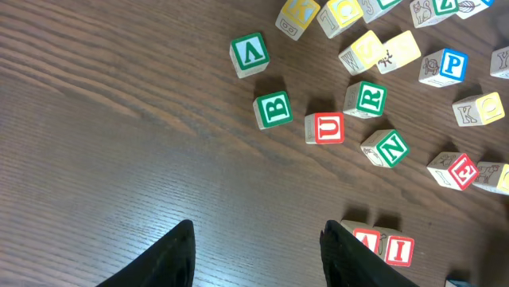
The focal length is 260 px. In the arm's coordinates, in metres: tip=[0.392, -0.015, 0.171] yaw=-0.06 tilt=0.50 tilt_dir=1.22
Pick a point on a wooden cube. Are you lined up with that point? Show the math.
Wooden cube: at (478, 110)
Going straight down, the gripper lands at: (228, 180)
Offset right in the image: about 0.267 m
Offset up in the image: about 0.077 m
Image right, in the arm's axes = (cos(yaw), sin(yaw)) = (cos(-0.06), sin(-0.06)) = (0.998, -0.060)
Image up, in the arm's axes = (-sin(yaw), cos(yaw)) = (0.060, 0.998)
Move = offset right * image right + offset up * image up = 0.267 * (0.998, -0.060) + 0.077 * (0.060, 0.998) = (0.271, 0.061) m
New position = tip + move = (0.392, -0.015) + (0.271, 0.061) = (0.663, 0.046) m
Length of the move = sqrt(0.271^2 + 0.061^2) = 0.278 m
Lined up (within 0.02 m)? 0.278 >= 0.02, so no
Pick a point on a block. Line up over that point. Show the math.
Block: at (444, 64)
Going straight down, the gripper lands at: (228, 180)
Offset right in the image: about 0.224 m
Offset up in the image: about 0.124 m
Image right, in the arm's axes = (cos(yaw), sin(yaw)) = (cos(-0.06), sin(-0.06)) = (0.998, -0.060)
Image up, in the arm's axes = (-sin(yaw), cos(yaw)) = (0.060, 0.998)
Move = offset right * image right + offset up * image up = 0.224 * (0.998, -0.060) + 0.124 * (0.060, 0.998) = (0.231, 0.110) m
New position = tip + move = (0.392, -0.015) + (0.231, 0.110) = (0.623, 0.095) m
Length of the move = sqrt(0.231^2 + 0.110^2) = 0.256 m
Already lined up (within 0.02 m)? 0.256 >= 0.02, so no
